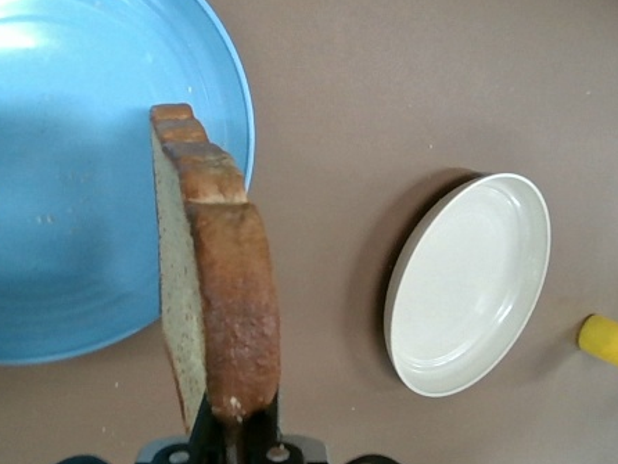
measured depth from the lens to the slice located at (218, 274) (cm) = 12.3
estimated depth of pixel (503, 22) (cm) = 41.6
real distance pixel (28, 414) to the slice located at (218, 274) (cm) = 22.5
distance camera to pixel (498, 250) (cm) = 49.6
